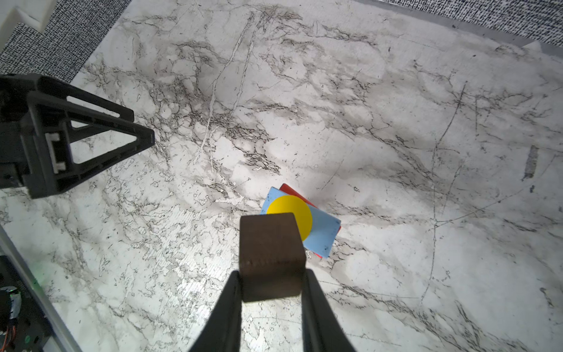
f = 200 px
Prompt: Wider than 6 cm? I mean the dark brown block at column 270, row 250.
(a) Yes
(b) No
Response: b

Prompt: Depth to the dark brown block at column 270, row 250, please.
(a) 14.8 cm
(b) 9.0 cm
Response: b

